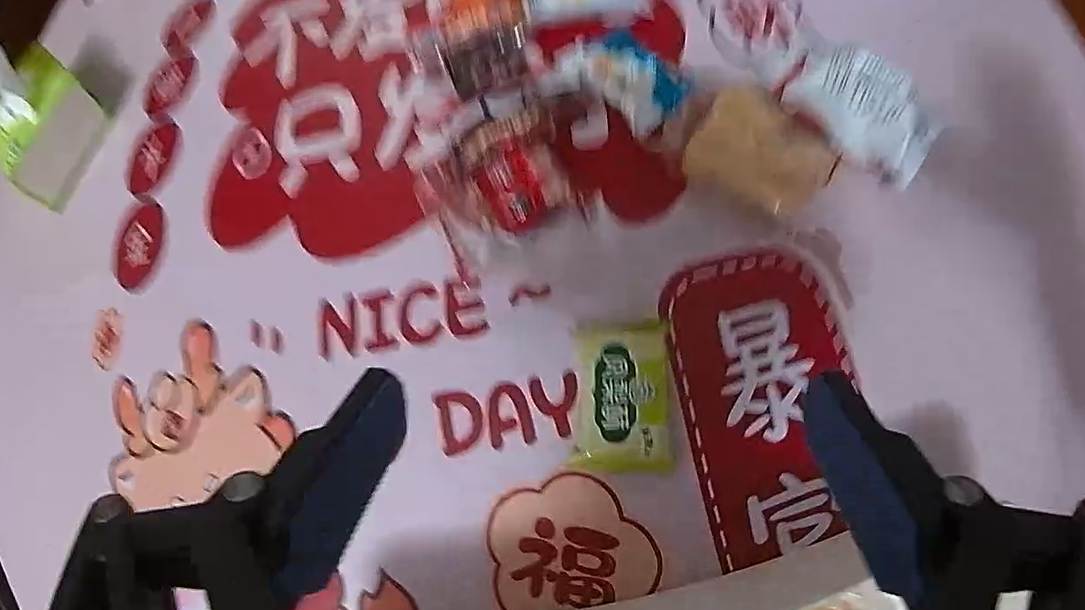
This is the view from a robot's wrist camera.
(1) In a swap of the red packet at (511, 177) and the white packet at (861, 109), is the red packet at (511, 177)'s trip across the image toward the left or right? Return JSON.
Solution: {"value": "right"}
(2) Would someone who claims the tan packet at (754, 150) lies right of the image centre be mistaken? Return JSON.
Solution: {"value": "no"}
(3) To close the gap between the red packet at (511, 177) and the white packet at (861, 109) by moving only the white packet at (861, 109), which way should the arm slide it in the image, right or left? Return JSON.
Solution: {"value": "left"}
